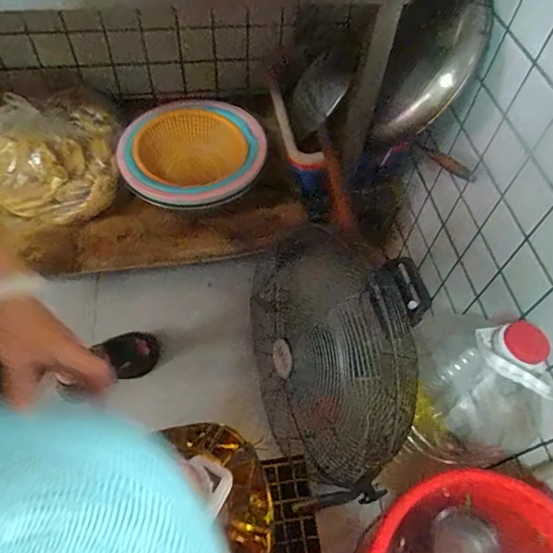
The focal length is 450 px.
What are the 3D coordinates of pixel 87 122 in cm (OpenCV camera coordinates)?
(-51.1, -41.5, 121.1)

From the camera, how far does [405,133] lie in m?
1.017

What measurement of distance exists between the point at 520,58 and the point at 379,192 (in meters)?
0.507

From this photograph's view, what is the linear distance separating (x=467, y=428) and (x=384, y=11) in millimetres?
813

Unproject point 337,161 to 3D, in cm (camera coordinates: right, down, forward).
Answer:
(16.2, -30.9, 120.2)

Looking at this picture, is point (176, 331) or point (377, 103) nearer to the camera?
point (377, 103)

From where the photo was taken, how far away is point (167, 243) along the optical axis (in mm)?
1154

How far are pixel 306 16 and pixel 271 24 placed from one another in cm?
13.1

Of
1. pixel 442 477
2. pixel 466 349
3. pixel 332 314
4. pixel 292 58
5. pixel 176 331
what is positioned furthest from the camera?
pixel 176 331

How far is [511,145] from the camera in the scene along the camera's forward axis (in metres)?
0.852

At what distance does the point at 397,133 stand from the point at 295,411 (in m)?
0.684

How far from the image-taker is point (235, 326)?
1.204 metres

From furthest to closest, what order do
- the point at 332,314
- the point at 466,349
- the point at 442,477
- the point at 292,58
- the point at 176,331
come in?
the point at 176,331 > the point at 292,58 > the point at 332,314 > the point at 466,349 > the point at 442,477

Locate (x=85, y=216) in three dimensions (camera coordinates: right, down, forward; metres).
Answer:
(-0.482, -0.152, 1.133)

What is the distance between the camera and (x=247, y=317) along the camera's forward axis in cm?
118.8

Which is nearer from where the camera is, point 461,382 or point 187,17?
point 461,382

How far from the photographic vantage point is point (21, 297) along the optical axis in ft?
1.275

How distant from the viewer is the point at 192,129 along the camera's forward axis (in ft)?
4.035

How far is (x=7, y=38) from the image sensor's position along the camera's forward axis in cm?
119.8

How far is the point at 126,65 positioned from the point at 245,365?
0.932 metres

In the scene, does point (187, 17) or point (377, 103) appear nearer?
point (377, 103)

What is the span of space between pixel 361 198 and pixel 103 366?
998 millimetres

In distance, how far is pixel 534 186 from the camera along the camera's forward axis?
0.738 m
